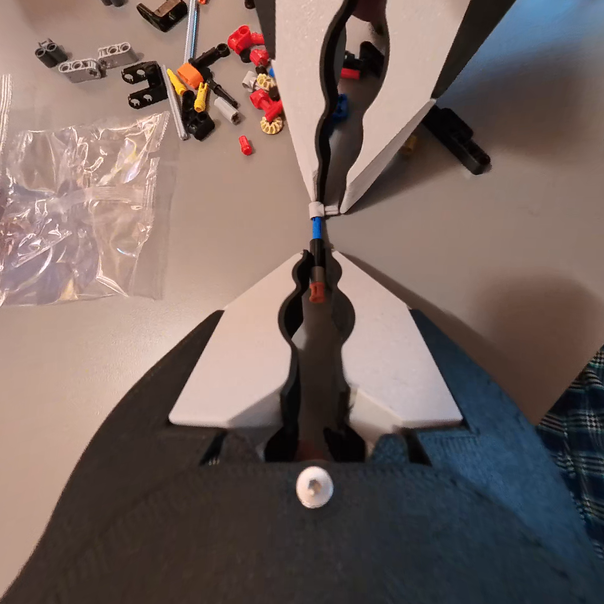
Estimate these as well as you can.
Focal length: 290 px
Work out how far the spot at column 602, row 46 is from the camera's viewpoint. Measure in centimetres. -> 14.9 cm
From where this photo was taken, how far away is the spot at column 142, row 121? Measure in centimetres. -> 17.7 cm
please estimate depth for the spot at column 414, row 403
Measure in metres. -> 0.067 m
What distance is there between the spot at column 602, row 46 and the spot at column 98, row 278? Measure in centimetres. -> 31.3 cm
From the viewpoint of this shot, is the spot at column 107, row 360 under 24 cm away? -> Yes
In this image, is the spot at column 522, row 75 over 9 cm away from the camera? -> Yes
